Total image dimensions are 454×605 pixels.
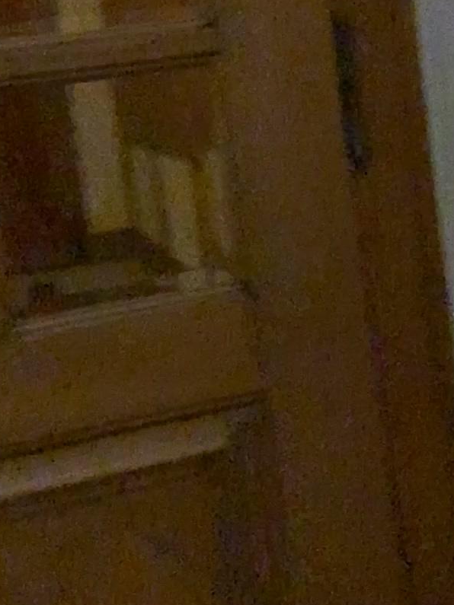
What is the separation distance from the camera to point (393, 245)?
5.83 feet

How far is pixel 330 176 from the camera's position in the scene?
174 cm

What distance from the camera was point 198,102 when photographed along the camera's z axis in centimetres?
167

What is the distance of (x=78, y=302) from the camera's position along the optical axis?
1.68m

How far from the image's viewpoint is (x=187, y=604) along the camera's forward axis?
5.88 feet

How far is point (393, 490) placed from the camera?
72.7 inches

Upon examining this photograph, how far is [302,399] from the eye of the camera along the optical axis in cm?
178

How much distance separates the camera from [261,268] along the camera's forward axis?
173cm

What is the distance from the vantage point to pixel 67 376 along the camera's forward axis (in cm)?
168
